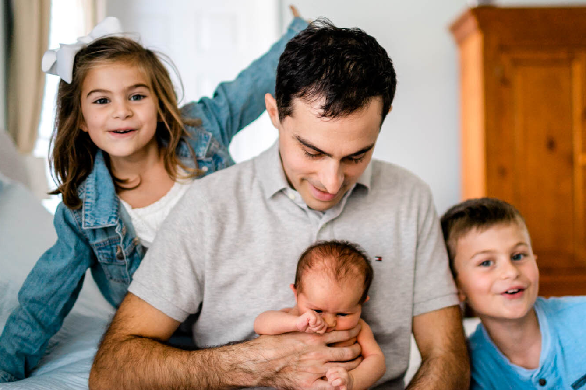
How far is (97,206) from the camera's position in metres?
1.54

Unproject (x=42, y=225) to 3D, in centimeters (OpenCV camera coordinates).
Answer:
(-77, 9, 195)

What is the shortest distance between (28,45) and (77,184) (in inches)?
62.3

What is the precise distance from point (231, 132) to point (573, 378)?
114cm

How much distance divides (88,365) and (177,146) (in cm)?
61

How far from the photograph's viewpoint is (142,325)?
127cm

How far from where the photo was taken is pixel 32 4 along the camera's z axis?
2938 mm

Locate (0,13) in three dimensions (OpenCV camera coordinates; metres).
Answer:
(-1.30, -0.81, 2.85)

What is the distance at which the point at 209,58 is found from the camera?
4.42 meters

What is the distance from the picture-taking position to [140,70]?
5.37ft

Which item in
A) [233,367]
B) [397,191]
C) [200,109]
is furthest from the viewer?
[200,109]

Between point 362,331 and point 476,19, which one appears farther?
point 476,19

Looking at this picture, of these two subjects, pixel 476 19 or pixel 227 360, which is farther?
pixel 476 19

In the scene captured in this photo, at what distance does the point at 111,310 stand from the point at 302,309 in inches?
35.6

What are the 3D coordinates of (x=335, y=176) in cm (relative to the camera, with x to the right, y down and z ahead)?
(8, -4, 119)

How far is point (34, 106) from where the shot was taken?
9.84 feet

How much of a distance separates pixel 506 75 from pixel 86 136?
2718mm

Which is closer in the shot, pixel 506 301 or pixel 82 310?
pixel 506 301

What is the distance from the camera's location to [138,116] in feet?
5.26

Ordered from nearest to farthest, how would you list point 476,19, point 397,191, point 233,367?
point 233,367
point 397,191
point 476,19

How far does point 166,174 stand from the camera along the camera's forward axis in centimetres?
168

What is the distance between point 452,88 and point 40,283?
133 inches

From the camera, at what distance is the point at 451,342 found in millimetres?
1327
